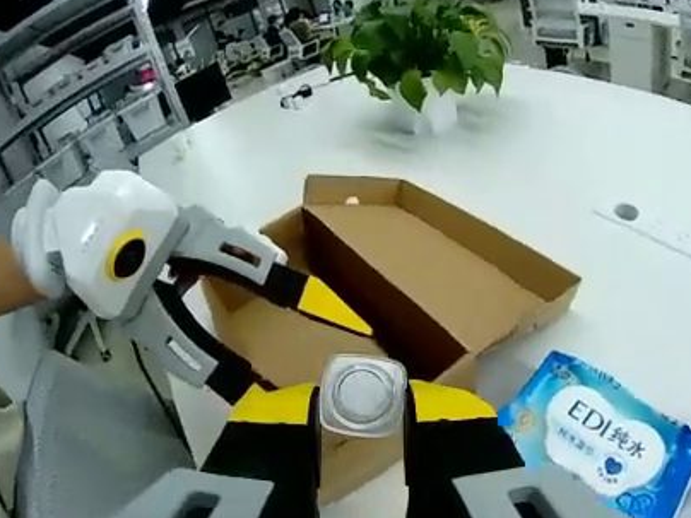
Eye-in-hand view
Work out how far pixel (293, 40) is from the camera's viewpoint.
Its depth is about 193.0 inches.
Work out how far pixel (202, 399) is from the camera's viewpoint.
Its depth is about 14.7 inches.
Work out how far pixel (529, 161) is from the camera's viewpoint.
Its depth is about 21.2 inches.
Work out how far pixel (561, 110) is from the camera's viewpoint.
Its depth is about 25.5 inches.
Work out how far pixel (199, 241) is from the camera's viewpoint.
Its depth is about 8.0 inches.
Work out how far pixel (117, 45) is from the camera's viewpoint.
Its depth is about 96.3 inches.
